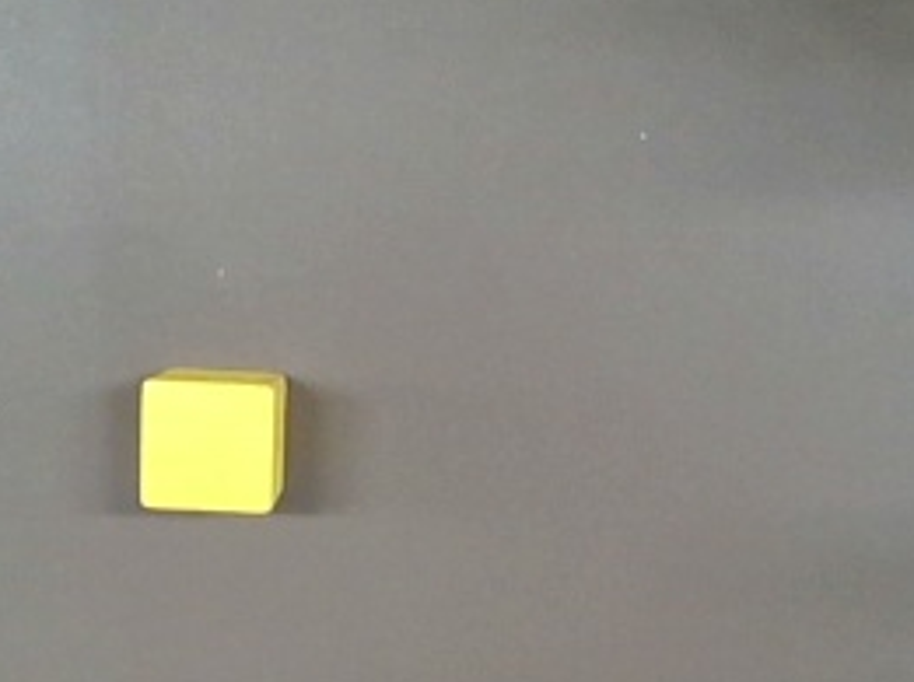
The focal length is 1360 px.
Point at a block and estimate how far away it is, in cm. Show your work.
Position in the image: (211, 438)
Endpoints: (138, 442), (288, 442)
Size in pixels = 288 - 138 = 150 px
True size ≈ 5.7 cm
Distance = focal length * true size / size in pixels = 1360 * 5.7 / 150 = 51.7 cm
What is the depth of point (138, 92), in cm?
53.2
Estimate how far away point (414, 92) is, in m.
0.530
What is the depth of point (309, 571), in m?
0.572
